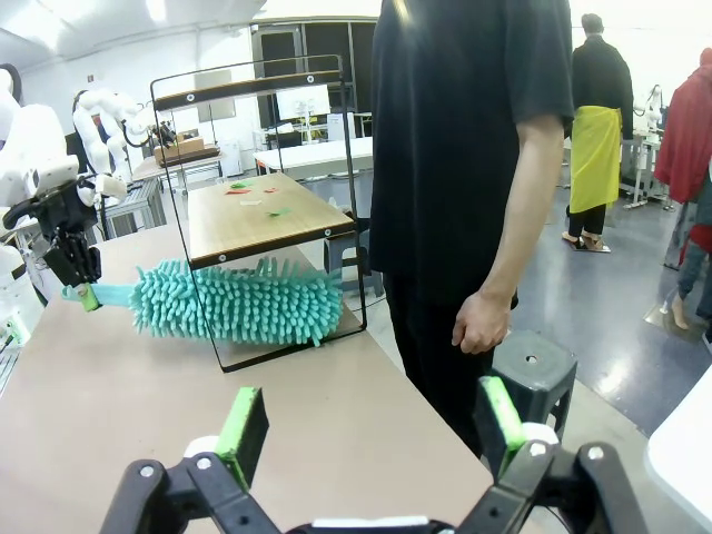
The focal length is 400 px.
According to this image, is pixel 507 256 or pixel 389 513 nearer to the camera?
pixel 389 513

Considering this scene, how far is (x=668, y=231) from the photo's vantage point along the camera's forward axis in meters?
3.148

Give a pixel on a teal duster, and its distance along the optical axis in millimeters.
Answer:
(238, 300), 505 millimeters

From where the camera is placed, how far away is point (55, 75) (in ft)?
14.827

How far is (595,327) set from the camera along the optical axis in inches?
77.83

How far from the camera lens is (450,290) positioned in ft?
2.040

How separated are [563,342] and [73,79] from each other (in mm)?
7241

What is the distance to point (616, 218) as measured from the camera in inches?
138.05

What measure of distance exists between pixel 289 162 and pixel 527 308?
158.7 centimetres

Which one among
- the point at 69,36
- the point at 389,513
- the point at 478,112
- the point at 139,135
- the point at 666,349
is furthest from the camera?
the point at 69,36

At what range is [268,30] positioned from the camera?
6200 mm

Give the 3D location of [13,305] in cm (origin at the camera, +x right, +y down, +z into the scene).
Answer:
(-90.1, 7.1, 77.6)

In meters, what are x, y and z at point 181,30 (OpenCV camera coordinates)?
(-2.804, -3.995, 5.157)

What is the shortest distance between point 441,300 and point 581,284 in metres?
2.275

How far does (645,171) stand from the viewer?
4.078 meters

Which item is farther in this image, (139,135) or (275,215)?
(139,135)

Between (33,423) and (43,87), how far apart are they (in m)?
6.991

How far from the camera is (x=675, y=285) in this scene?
2.251 meters
